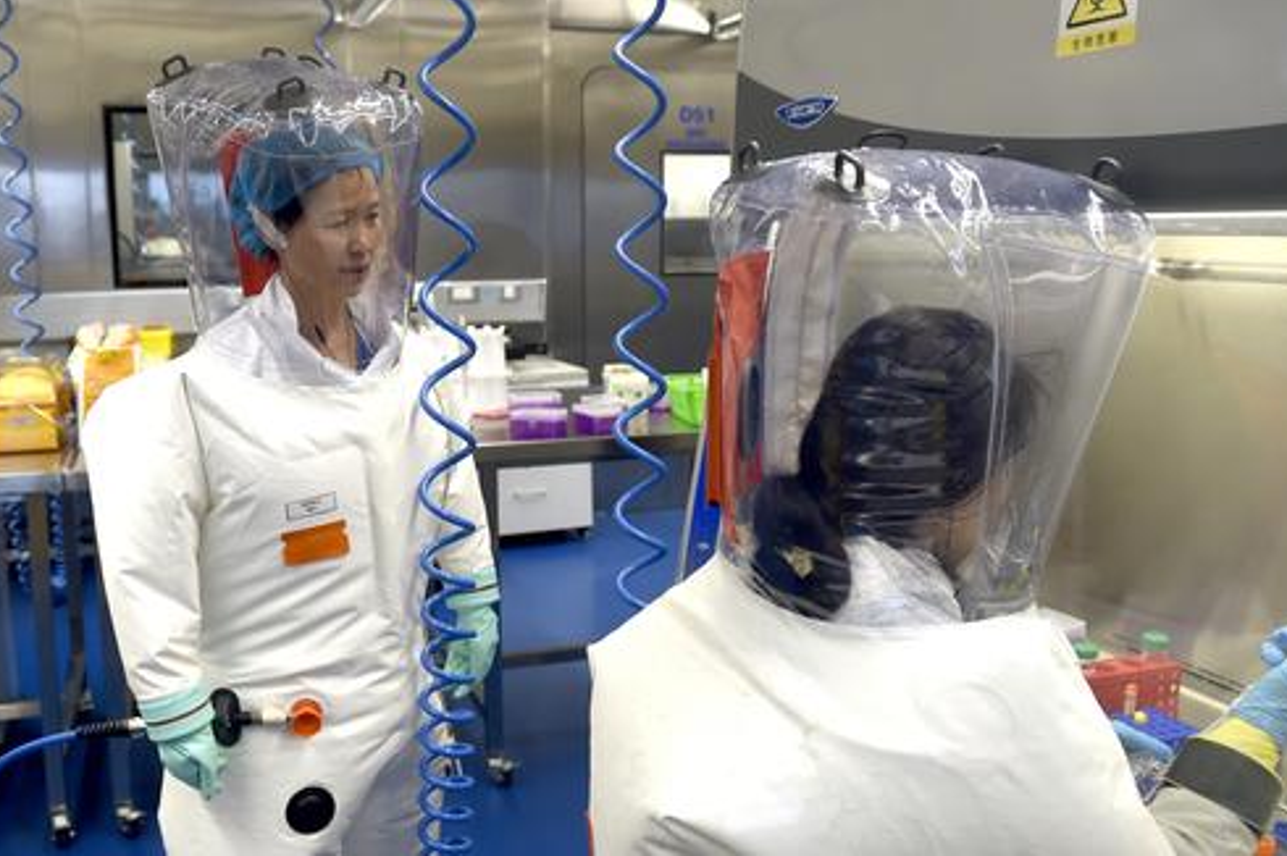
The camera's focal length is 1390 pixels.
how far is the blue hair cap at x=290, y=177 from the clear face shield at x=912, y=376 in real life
It comes to 104 cm.
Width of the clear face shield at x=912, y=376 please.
Roughly 34 cm.
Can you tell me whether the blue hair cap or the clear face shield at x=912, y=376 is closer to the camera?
The clear face shield is in front.
